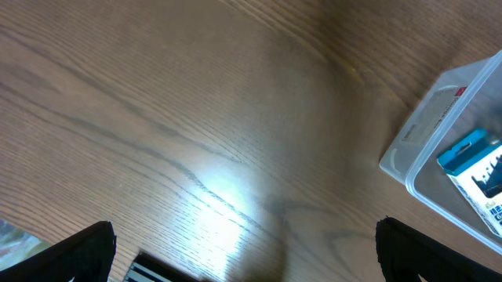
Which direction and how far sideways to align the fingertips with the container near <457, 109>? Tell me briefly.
21.1 centimetres right to line up with the container near <457, 109>.
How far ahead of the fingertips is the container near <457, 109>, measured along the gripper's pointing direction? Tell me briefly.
Approximately 17.7 centimetres.
